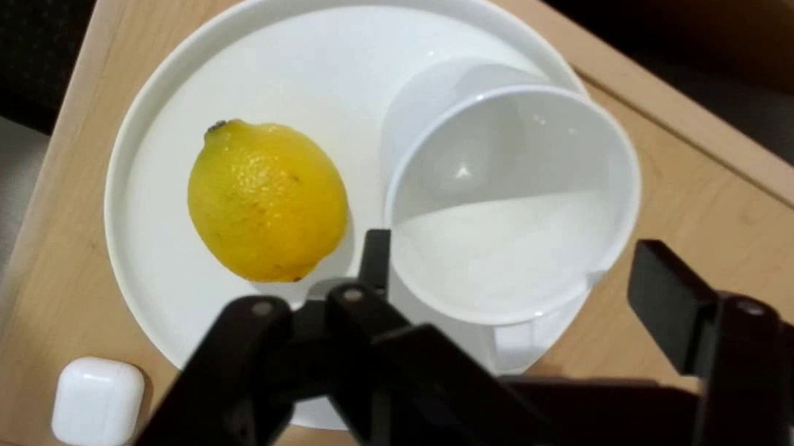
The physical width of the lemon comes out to 7 cm.
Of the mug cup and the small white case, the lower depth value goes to the mug cup.
